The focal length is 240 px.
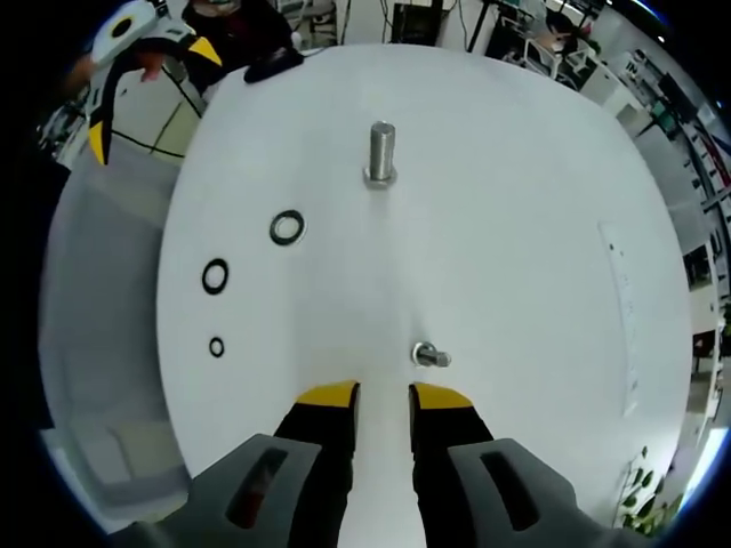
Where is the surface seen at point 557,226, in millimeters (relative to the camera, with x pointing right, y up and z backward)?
(215, 62, -219)

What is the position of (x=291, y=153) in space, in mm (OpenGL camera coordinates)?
(-89, 137, -228)

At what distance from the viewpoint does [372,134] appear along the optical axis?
0.160 metres

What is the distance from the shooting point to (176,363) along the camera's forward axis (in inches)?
6.71

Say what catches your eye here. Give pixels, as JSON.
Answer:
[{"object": "small bolt", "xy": [432, 356]}]

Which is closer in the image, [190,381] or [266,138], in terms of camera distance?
[190,381]

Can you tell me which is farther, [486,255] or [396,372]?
[486,255]

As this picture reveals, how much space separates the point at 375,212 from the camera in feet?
0.695

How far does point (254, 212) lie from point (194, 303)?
10.6 cm

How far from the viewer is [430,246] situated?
20.6 centimetres

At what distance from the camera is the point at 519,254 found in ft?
0.682

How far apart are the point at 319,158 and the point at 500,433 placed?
32.3 cm

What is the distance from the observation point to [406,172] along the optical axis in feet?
0.735

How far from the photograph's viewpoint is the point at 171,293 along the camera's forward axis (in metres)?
0.187

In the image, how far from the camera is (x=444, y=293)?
19.6cm

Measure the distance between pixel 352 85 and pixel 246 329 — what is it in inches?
13.38

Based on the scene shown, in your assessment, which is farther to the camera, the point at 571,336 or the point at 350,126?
the point at 350,126

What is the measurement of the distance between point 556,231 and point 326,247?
253mm
